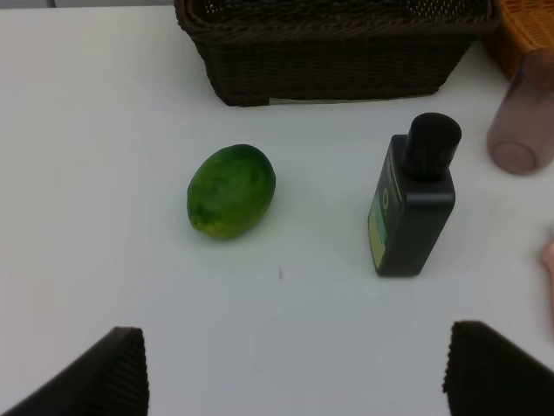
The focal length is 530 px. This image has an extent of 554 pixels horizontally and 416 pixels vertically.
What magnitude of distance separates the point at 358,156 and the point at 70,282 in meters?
0.277

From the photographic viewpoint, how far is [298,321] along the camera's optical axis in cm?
40.4

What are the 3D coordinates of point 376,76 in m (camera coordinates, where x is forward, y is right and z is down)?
(0.511, 0.096, -0.126)

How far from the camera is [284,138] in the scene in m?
0.514

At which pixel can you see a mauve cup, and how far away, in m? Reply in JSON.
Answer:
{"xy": [523, 115], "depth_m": 0.452}

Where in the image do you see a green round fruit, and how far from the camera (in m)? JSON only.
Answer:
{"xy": [231, 190], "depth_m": 0.393}

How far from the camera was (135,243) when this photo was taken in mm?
436

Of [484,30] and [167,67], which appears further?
[167,67]

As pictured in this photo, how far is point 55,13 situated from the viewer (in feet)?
1.974

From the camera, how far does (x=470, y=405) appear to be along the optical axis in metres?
0.108

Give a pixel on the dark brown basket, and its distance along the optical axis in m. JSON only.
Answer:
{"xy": [330, 52], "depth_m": 0.473}

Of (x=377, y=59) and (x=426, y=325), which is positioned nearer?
(x=426, y=325)

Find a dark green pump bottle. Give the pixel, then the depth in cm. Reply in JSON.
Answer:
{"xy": [416, 198], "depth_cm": 34.3}

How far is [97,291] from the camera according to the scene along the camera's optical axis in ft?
1.340

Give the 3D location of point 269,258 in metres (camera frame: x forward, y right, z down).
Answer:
(0.434, -0.006, 0.041)

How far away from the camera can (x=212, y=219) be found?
39.3cm

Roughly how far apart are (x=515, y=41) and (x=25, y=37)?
0.511m

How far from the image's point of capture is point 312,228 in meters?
0.454

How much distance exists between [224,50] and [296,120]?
0.363 feet

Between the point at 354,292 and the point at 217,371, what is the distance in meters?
0.123
